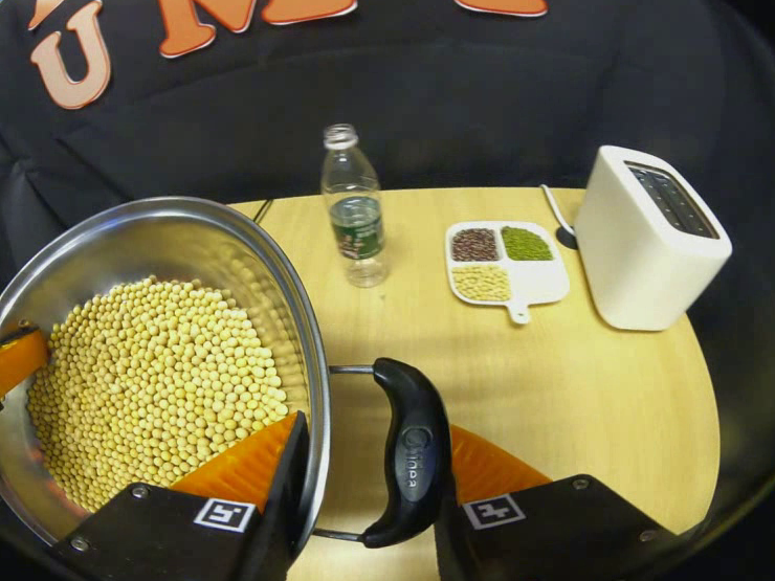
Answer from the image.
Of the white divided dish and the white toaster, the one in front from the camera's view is the white toaster.
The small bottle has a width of 5.4 cm.
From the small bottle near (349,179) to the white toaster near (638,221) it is 29.2 cm.
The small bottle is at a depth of 31.7 cm.
